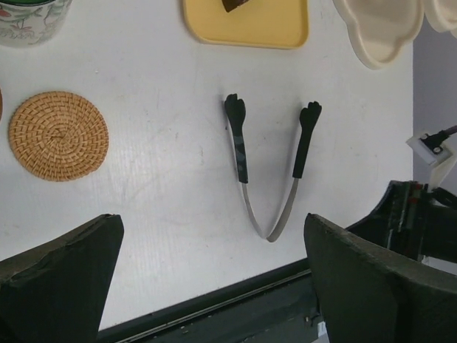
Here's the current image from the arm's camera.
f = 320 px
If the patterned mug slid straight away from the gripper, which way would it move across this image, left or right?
left
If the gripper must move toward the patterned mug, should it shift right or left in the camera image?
left
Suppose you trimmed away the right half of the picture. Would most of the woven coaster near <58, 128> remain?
yes
